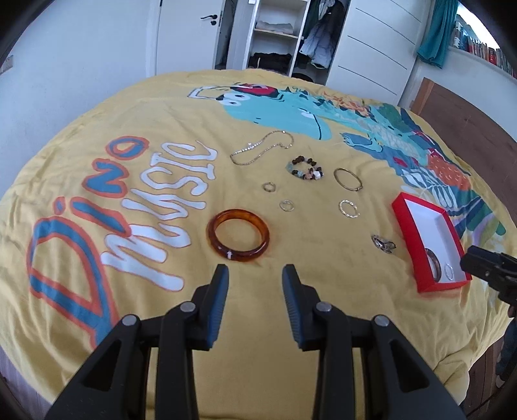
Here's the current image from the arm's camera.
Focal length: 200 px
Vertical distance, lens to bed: 19.6 cm
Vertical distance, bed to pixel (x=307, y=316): 11.9 cm
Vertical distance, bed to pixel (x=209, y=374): 0.0 cm
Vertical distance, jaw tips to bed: 7.7 cm
